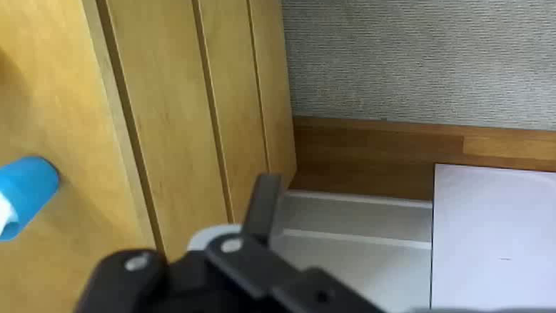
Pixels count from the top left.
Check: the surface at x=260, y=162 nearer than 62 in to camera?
Yes.
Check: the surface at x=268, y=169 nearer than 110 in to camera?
Yes.
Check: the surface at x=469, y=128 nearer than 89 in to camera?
Yes.
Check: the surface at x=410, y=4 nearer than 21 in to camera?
No.
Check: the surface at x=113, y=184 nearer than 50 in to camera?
Yes.
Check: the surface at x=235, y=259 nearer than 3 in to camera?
No.
